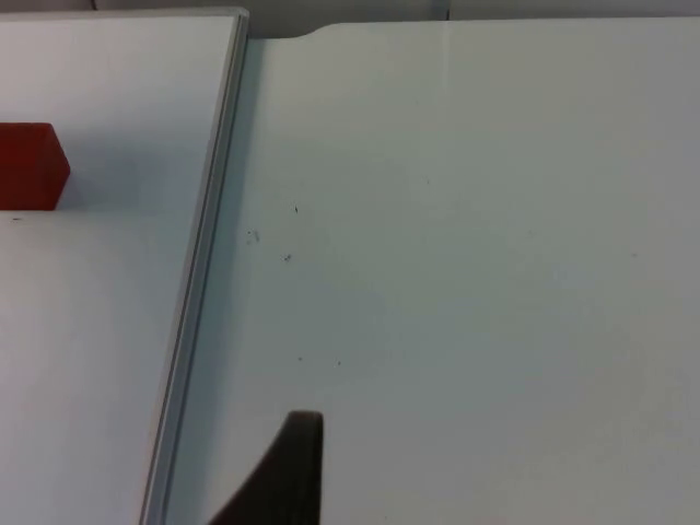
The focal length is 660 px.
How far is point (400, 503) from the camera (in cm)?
38.9
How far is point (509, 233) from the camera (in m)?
0.523
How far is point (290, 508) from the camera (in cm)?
8.2
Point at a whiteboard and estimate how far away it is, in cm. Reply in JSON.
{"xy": [127, 86], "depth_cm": 64.8}
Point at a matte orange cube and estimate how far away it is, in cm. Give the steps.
Location: (35, 170)
Endpoints: (34, 209), (35, 124)
Apparent size = sqrt((35 - 34)**2 + (209 - 124)**2) = 85 px
Actual size ~ 6.6 cm
Depth = focal length * actual size / apparent size = 660 * 6.6 / 85 = 51.2 cm
